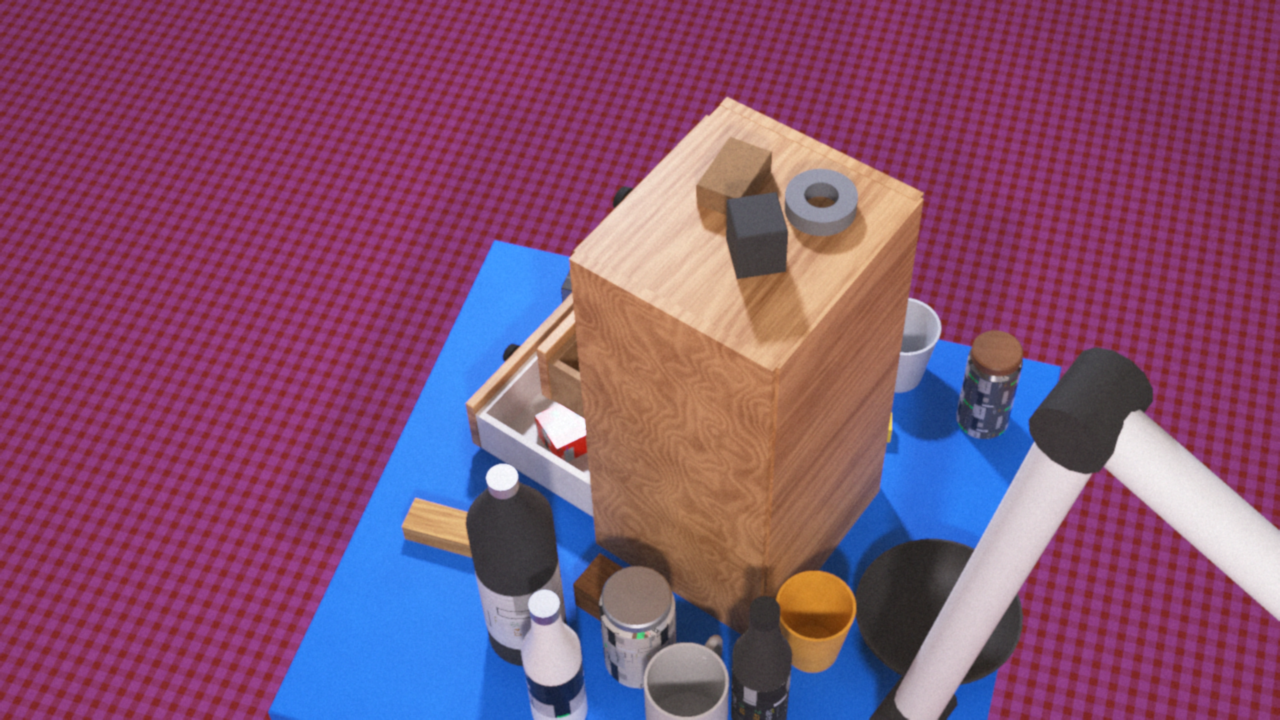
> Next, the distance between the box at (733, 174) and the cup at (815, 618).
Roughly 0.55 m.
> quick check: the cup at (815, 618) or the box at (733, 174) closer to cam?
The box.
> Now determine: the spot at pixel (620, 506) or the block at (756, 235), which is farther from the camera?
The spot at pixel (620, 506).
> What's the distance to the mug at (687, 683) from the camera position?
Roughly 1.84 m.
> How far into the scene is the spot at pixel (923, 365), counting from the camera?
Roughly 2.05 m.
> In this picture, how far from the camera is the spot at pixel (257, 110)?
Roughly 3.60 m.
